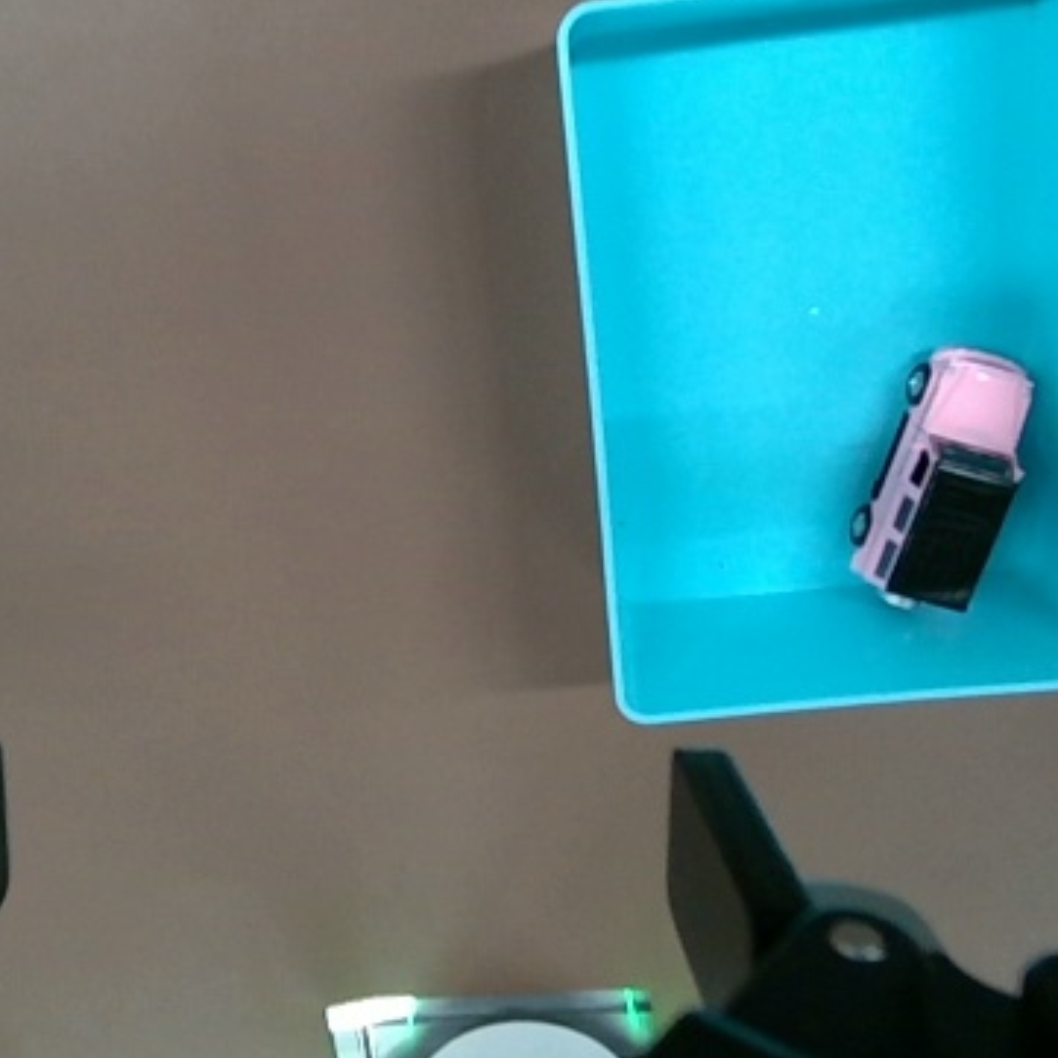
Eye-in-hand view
> Would a gripper starting at the right edge of the image have more or less risk of hitting the pink jeep toy than one at the left edge?
more
> Would the NumPy slice img[:, img.shape[1] // 2:] include the pink jeep toy?
yes
